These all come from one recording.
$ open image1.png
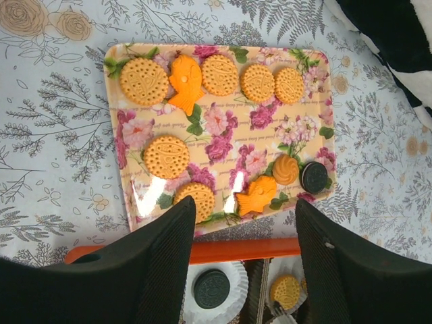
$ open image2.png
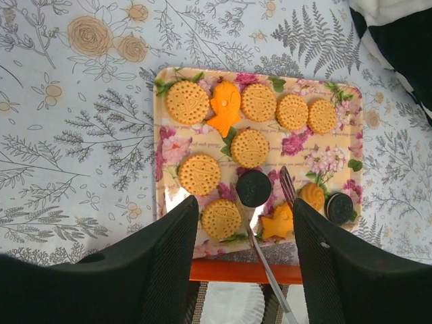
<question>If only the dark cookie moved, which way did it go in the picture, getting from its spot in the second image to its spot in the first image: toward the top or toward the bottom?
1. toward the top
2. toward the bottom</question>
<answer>2</answer>
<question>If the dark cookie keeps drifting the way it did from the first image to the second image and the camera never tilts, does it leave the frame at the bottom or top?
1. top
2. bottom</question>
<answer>1</answer>
